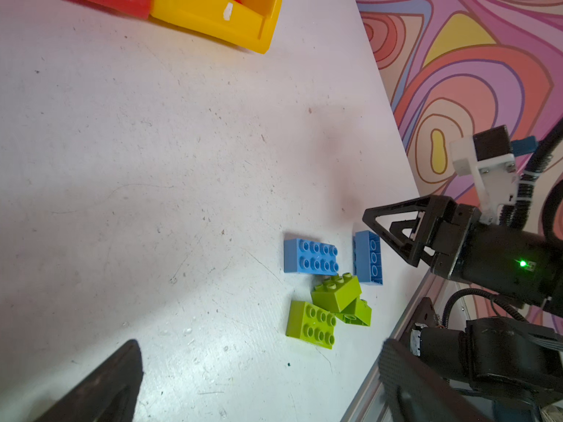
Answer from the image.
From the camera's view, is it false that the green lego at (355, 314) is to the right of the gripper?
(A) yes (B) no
B
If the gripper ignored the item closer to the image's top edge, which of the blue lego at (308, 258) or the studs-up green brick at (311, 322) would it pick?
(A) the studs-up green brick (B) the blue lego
A
